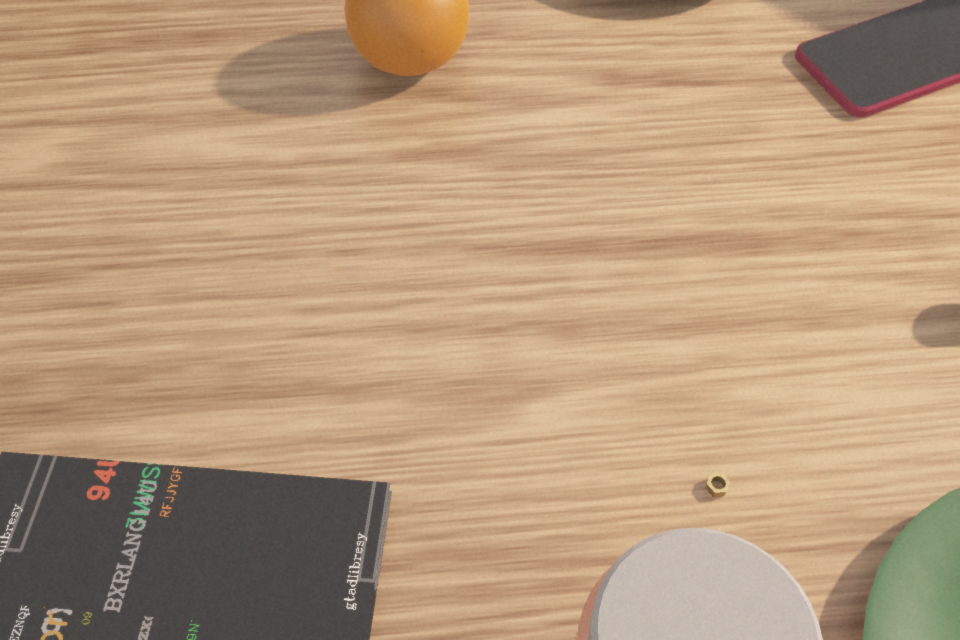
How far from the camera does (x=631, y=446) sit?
0.479m

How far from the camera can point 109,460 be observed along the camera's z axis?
465 mm

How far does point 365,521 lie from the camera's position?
0.447 meters

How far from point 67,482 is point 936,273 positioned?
45.9 centimetres

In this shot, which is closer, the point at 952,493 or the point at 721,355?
the point at 952,493

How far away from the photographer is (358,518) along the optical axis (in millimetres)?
448

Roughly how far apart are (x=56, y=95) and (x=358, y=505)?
0.352 metres

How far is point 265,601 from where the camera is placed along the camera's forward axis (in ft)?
1.398

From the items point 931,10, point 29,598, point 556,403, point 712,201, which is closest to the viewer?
point 29,598

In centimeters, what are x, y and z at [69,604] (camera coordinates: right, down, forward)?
(-17.7, 12.3, 42.6)

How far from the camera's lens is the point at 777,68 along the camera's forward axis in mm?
632

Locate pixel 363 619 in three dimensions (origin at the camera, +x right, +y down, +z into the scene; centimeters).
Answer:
(-5.0, 12.8, 42.2)

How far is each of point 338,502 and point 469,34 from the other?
34.2 centimetres

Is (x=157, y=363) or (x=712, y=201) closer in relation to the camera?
(x=157, y=363)

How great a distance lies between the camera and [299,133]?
601mm

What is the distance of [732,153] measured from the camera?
590 millimetres

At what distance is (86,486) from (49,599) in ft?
0.175
